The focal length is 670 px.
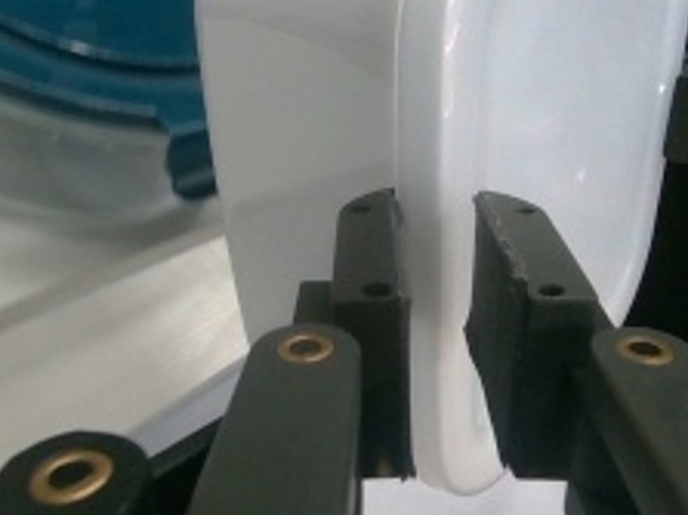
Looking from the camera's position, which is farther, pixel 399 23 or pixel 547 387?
pixel 399 23

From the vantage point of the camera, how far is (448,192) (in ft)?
0.381

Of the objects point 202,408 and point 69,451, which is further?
point 202,408

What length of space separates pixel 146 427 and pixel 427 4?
0.350 metres

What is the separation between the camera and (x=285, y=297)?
170 millimetres

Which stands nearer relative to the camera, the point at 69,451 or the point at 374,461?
the point at 69,451

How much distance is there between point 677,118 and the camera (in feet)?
0.600

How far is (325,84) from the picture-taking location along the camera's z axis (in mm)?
130

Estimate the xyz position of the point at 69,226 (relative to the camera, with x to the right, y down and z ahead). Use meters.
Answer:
(-0.092, -0.010, 0.233)

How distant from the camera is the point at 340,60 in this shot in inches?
4.89

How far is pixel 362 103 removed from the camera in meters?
0.124

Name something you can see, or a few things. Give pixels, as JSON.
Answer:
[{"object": "tub", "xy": [541, 81]}]

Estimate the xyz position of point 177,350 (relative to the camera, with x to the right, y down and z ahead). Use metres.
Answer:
(-0.105, 0.059, 0.434)

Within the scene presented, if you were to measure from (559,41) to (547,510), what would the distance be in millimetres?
437

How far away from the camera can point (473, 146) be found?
4.69 inches

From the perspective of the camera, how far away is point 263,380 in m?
0.070

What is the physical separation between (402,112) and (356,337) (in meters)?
0.047
